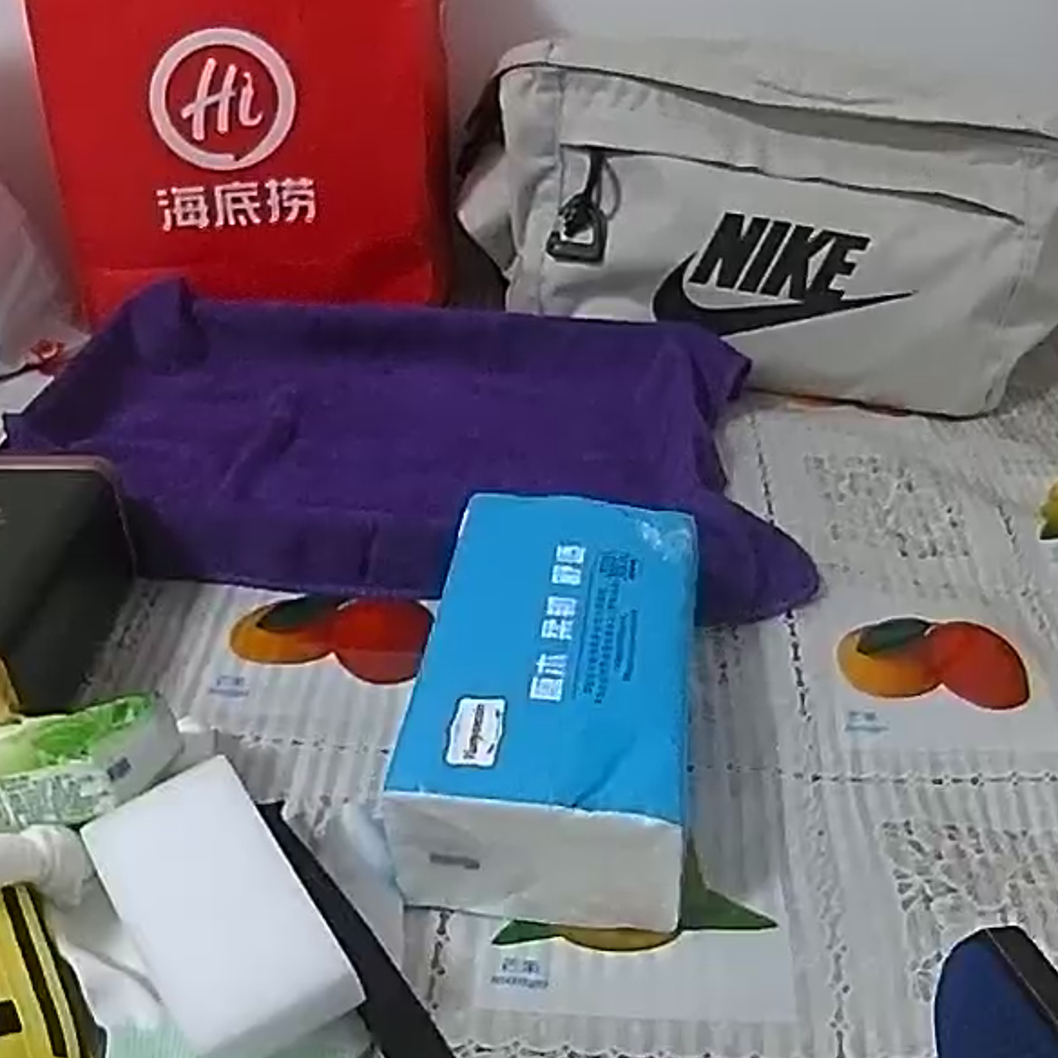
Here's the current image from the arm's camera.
1. In this frame rotated by 180 degrees, is the blue tissue pack to the left or right of the white sponge block seen at (x=245, y=966)?
left
2. Rotate the picture so its right edge becomes the top. Is the blue tissue pack now above or below the white sponge block seen at (x=245, y=966)?
above
3. If this image loads line by line from the bottom up, which of the white sponge block seen at (x=245, y=966) or the blue tissue pack appears on screen first?
the white sponge block
4. Cropping away the lower part of the picture bit by bit, which of the blue tissue pack or the white sponge block seen at (x=245, y=966) is the last to remain?
the blue tissue pack
